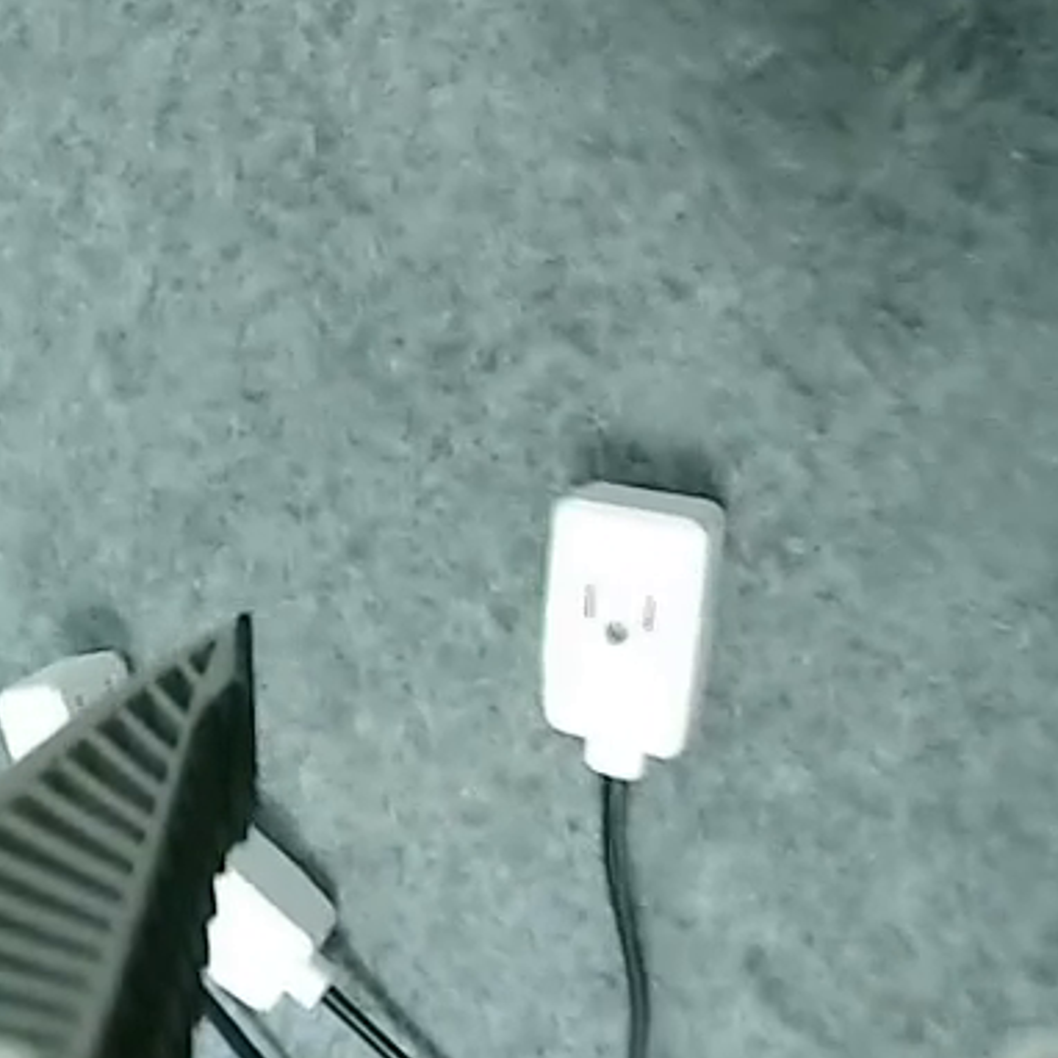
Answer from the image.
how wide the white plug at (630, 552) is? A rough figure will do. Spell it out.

Three centimetres.

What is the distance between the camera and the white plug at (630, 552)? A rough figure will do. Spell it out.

Twenty-four centimetres.

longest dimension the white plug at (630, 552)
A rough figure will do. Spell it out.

Six centimetres.

